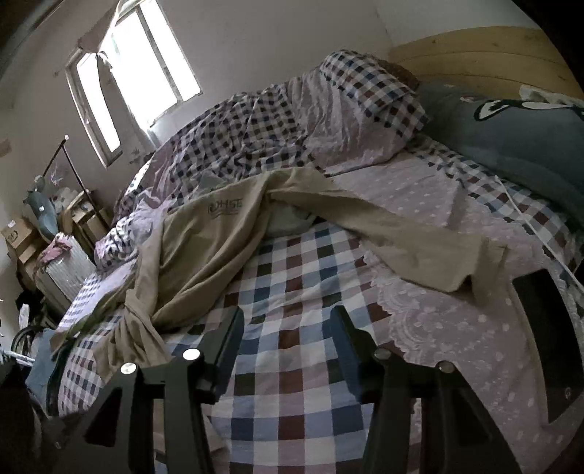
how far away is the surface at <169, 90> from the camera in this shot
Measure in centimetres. 103.1 cm.
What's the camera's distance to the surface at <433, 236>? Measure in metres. 0.258 m.
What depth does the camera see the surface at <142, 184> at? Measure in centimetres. 86.4 cm.
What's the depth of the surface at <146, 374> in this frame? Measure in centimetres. 6.3 cm.
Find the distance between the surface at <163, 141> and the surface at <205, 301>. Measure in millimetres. 1333 mm.
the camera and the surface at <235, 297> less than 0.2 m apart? Nope.
